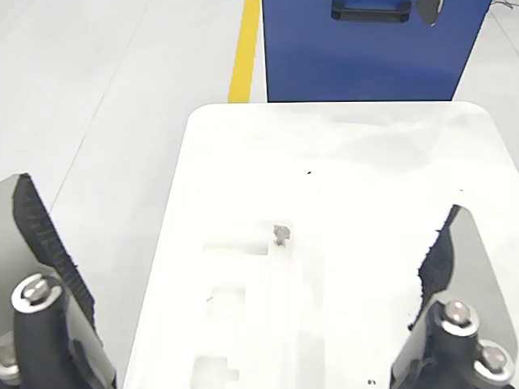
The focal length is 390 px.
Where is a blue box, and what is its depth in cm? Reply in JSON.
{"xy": [369, 41], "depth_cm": 73.9}
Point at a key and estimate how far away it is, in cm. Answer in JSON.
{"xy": [280, 233], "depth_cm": 55.5}
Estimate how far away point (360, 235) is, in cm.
59.1
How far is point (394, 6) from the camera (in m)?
0.684
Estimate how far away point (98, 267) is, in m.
1.292
